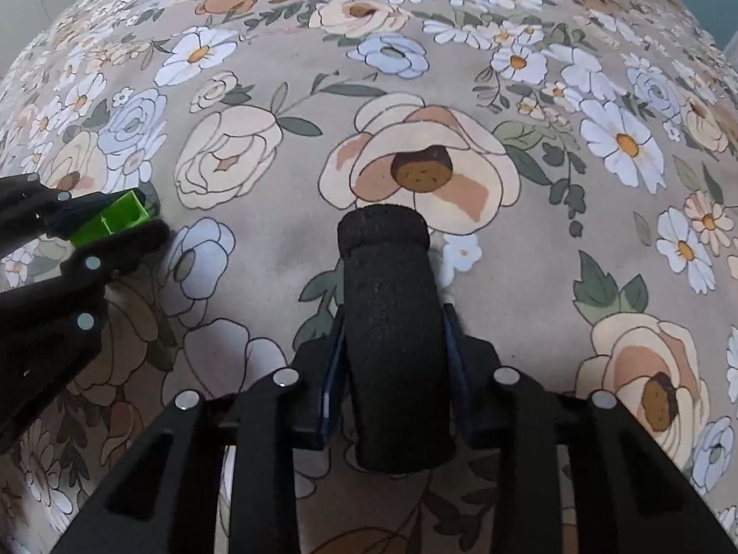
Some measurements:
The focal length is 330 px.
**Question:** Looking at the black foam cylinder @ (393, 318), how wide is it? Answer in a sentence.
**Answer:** My estimate is 29 mm.

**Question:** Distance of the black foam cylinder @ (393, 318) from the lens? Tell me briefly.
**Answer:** Depth: 93 mm.

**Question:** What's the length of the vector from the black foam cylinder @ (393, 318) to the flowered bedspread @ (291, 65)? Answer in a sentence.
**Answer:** They're about 172 mm apart.

